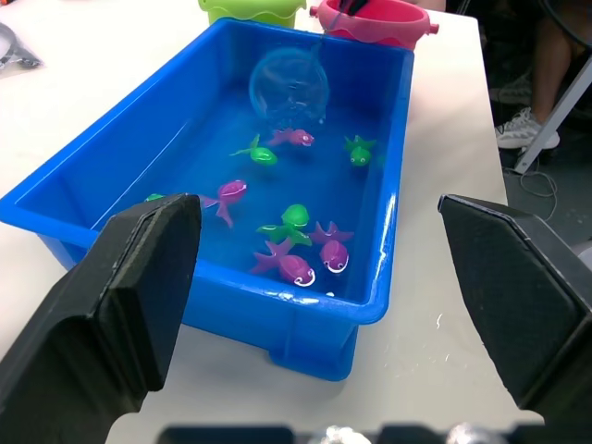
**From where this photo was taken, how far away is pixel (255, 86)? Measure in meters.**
It's roughly 0.333 m from the lens.

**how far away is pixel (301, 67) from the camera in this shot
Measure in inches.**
Close to 12.9 in.

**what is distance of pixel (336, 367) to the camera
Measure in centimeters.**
Somewhere near 19.8 cm.

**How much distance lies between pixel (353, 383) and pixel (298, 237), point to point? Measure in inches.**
Approximately 3.7 in.

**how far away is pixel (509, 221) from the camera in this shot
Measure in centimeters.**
The depth is 7.1 cm.

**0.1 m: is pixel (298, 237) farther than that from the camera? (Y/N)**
Y

